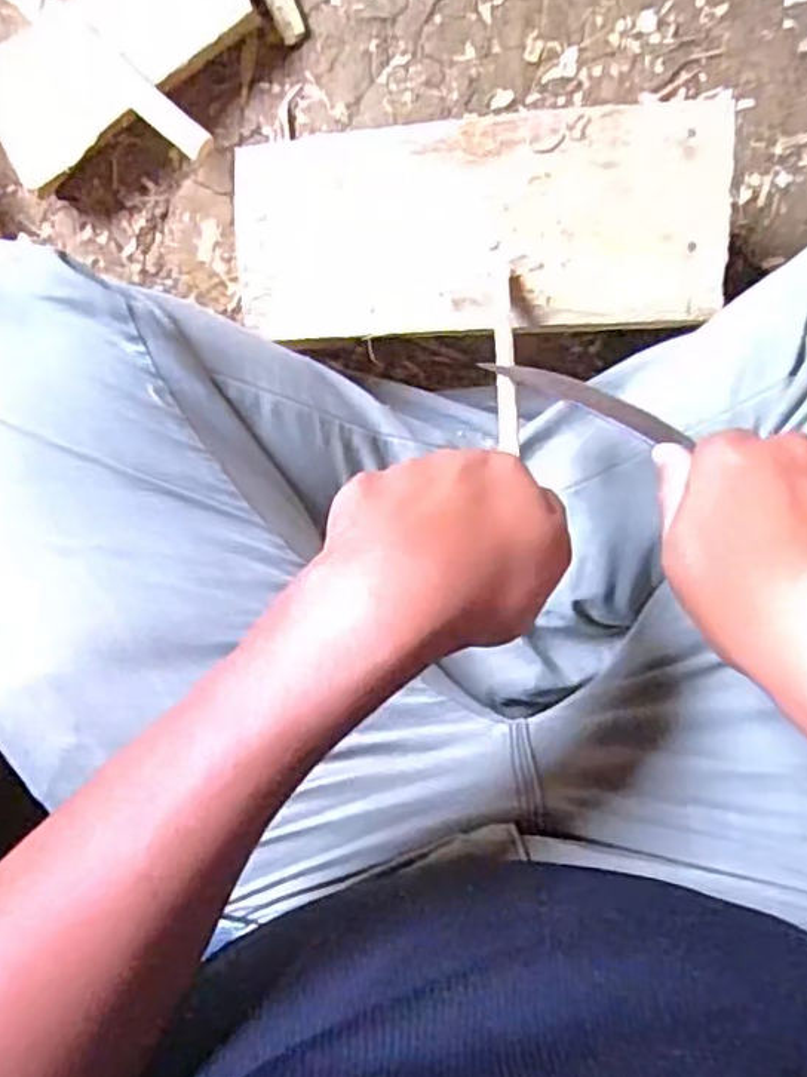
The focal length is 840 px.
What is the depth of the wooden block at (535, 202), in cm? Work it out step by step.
Endpoints: (234, 253), (731, 208)
True span ~ 28.5 cm
Span in pixels = sqrt((731 - 234)**2 + (253 - 208)**2) = 499 px
Distance = focal length * true span / span in pixels = 840 * 28.5 / 499 = 48.0 cm
